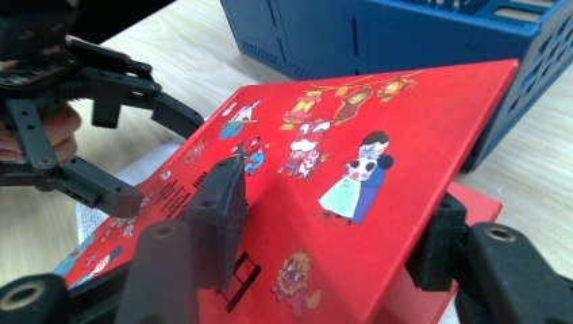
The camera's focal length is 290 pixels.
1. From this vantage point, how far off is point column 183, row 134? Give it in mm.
Approx. 231 mm
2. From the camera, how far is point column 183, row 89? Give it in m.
Approx. 0.300 m
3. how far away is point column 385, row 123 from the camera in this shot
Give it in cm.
Approx. 8.6 cm
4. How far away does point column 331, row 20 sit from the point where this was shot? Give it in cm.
Approx. 18.0 cm
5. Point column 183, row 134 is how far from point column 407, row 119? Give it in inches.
Approx. 7.4 in
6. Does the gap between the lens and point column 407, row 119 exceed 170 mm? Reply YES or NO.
NO
